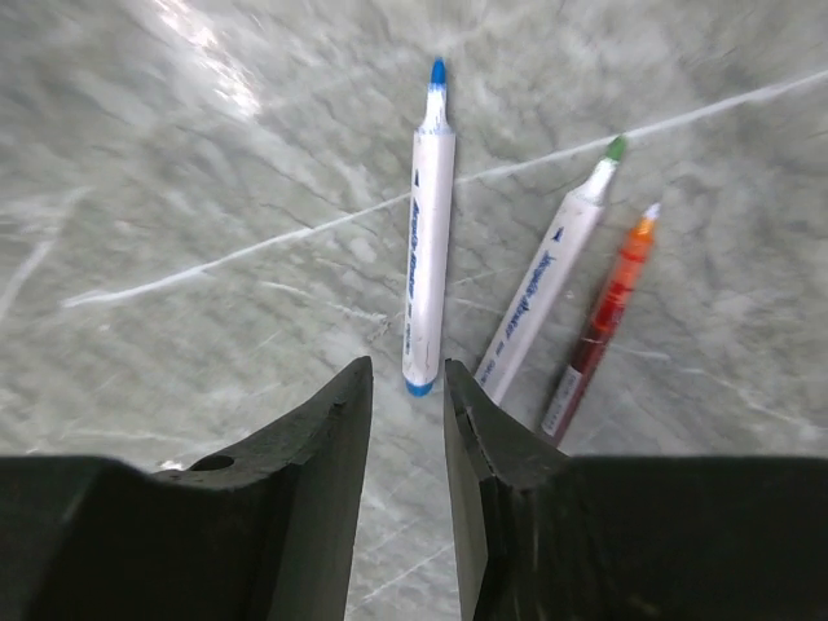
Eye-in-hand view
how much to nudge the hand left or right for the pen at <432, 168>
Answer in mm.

Right by 8 mm

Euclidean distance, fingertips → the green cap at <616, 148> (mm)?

92 mm

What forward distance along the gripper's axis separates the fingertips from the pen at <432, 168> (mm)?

48 mm

